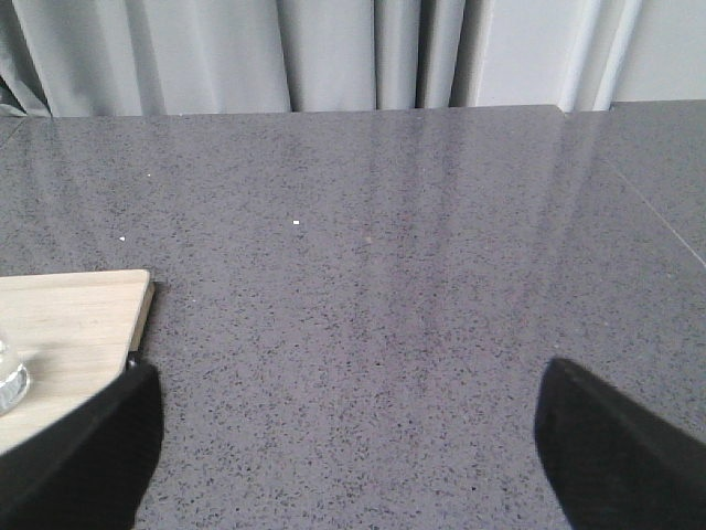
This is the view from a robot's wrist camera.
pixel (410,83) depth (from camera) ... 696 millimetres
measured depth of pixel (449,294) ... 432 millimetres
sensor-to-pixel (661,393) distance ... 360 millimetres
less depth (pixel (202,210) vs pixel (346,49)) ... Pixel (202,210)
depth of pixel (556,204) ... 536 millimetres
